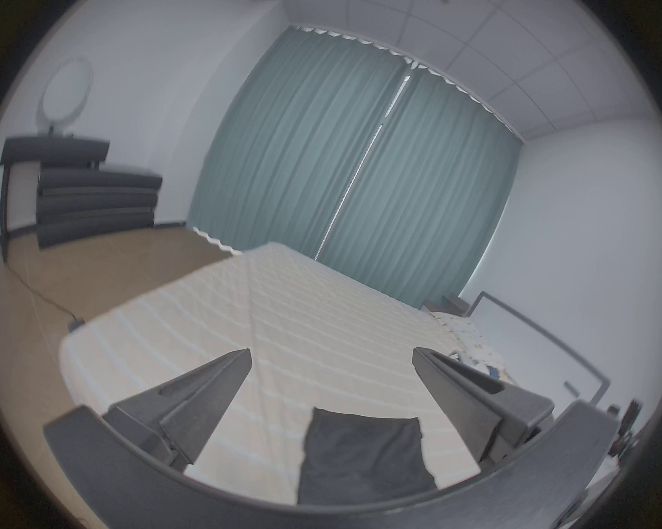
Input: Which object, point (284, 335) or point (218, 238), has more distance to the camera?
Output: point (218, 238)
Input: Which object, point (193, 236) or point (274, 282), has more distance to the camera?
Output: point (193, 236)
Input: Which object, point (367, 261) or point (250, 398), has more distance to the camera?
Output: point (367, 261)
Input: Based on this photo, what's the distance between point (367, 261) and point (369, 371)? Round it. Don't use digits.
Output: one hundred thirty-four centimetres
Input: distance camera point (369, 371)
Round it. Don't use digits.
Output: fifty-five centimetres
